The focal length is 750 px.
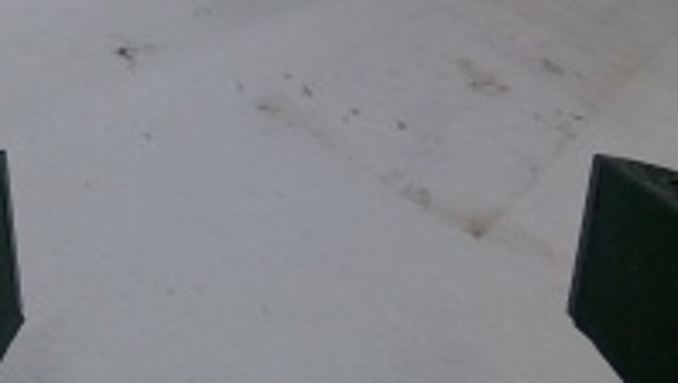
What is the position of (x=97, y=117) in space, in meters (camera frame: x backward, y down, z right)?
(-0.203, -0.021, -0.069)

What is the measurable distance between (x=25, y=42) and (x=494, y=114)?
151 millimetres

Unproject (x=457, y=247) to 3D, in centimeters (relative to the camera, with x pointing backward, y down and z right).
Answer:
(-19.1, 1.4, 2.8)

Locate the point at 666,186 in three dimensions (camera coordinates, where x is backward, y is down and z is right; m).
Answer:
(-0.096, -0.001, 0.039)

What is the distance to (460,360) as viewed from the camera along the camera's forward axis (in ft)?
0.535

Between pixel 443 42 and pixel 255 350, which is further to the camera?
pixel 443 42

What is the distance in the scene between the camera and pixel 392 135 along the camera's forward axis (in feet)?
0.734

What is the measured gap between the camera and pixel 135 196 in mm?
181

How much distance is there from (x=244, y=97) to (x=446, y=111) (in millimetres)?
64

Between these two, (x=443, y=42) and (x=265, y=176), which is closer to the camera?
(x=265, y=176)

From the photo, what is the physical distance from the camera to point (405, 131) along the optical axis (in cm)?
22.6

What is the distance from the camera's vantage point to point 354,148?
0.215 metres

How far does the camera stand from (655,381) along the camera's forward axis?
0.308ft

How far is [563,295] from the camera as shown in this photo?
0.607ft

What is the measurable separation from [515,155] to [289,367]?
0.107 m

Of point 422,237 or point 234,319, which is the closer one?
point 234,319

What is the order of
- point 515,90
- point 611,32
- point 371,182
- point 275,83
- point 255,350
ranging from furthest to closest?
1. point 611,32
2. point 515,90
3. point 275,83
4. point 371,182
5. point 255,350

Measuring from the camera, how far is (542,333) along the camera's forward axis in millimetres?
175

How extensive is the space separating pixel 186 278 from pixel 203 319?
12mm

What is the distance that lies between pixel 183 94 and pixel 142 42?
0.032 meters

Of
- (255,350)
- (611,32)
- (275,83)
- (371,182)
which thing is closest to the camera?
(255,350)

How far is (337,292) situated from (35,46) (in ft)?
0.425

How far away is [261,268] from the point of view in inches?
6.77
